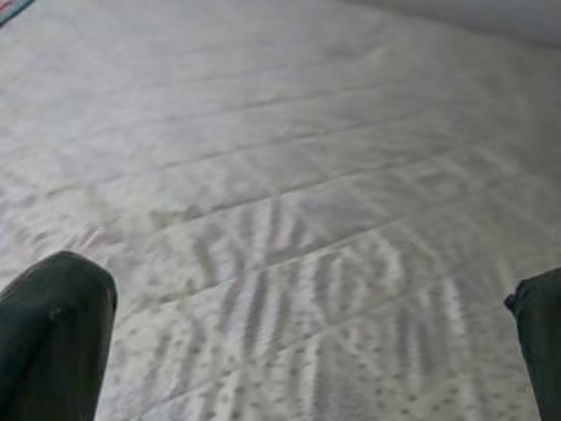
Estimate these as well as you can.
Q1. Could you estimate how far the spot at (339, 411) is from the camera?
1: 27.4 centimeters
2: 14.9 centimeters
3: 50.3 centimeters
4: 92.4 centimeters
A1. 3

Q2. what depth is the spot at (151, 139) at
1: 55.1 centimeters
2: 38.7 centimeters
3: 78.5 centimeters
4: 111.8 centimeters
A2. 3

Q3. how far away is the spot at (151, 139) from the spot at (549, 233)
1: 108.2 centimeters
2: 24.8 centimeters
3: 51.8 centimeters
4: 11.9 centimeters
A3. 3

Q4. The spot at (143, 14) farther than the spot at (465, 406) by?
1: 56.1 centimeters
2: 79.6 centimeters
A4. 1

Q5. Which is at less depth: the spot at (549, 233) or the spot at (275, 44)?
1: the spot at (275, 44)
2: the spot at (549, 233)
A5. 2

